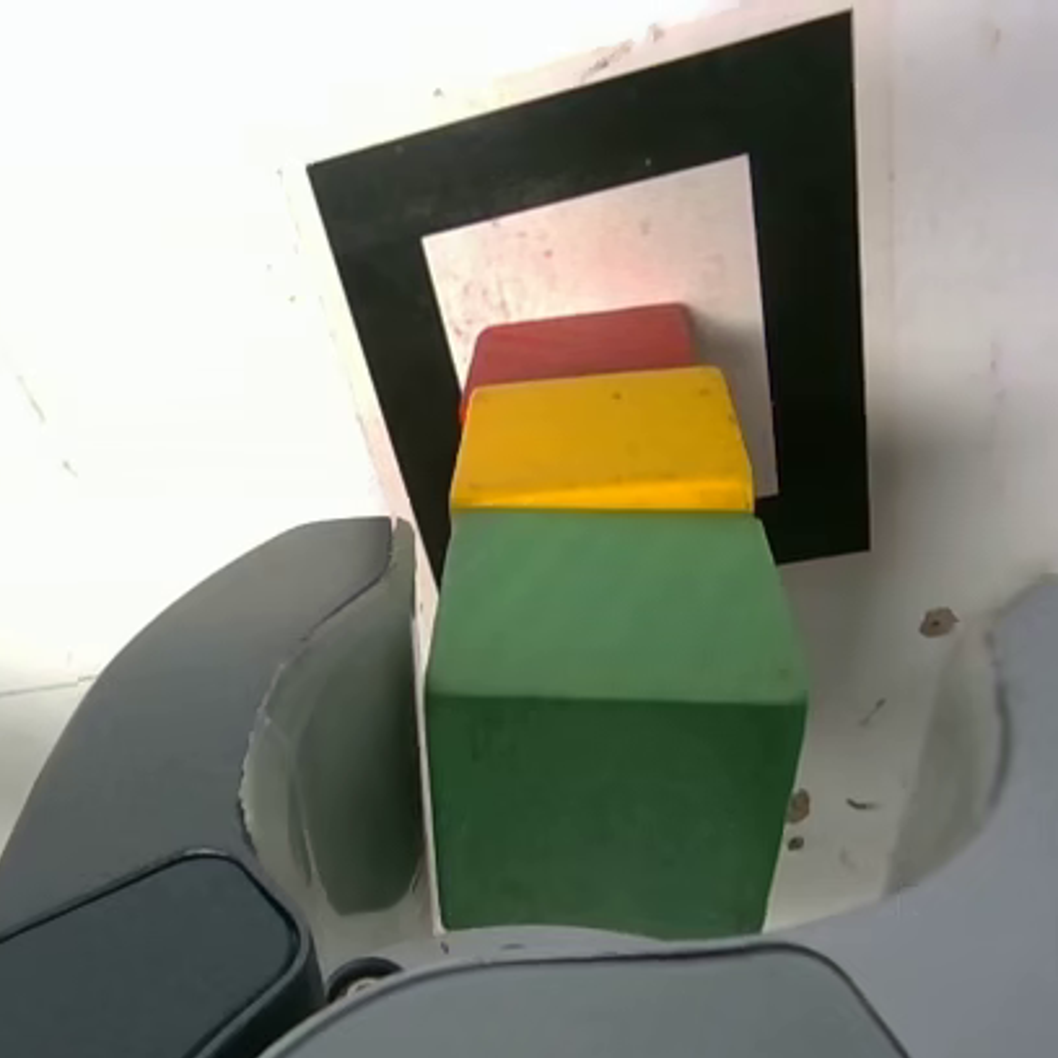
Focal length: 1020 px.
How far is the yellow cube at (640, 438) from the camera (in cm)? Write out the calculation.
Actual size: about 4.0 cm
Endpoints: (463, 437), (740, 439)
Size in pixels = sqrt((740 - 463)^2 + (439 - 437)^2) = 277 px
Depth = focal length * actual size / size in pixels = 1020 * 4.0 / 277 = 14.7 cm
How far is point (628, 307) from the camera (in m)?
0.20
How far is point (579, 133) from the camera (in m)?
0.18
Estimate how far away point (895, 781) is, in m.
0.26
